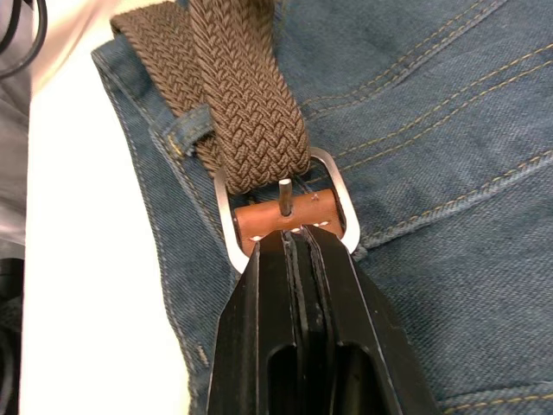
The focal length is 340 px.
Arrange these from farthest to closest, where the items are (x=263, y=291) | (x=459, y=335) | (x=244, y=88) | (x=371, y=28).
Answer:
(x=371, y=28)
(x=244, y=88)
(x=459, y=335)
(x=263, y=291)

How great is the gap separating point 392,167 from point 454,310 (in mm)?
49

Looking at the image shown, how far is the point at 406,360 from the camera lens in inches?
2.19

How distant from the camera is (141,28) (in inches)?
5.53

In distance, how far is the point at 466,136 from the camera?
11.3 centimetres

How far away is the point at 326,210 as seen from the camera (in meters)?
0.102

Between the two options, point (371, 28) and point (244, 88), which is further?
point (371, 28)

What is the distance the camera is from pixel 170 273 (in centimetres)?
11.4

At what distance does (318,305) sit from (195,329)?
56 millimetres

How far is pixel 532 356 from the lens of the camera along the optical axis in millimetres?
81

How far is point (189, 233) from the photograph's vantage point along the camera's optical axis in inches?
4.68

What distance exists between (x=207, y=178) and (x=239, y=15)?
0.057 metres

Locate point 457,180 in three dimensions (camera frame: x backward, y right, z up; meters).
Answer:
(-0.105, 0.056, 0.007)

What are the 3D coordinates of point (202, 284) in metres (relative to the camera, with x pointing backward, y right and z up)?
(-0.110, -0.024, -0.026)

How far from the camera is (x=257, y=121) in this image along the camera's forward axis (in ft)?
0.360

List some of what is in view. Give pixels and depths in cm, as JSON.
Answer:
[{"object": "buckle", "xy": [284, 207], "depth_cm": 10.1}]

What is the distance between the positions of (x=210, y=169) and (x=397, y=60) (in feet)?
0.292

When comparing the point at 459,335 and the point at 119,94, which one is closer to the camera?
the point at 459,335
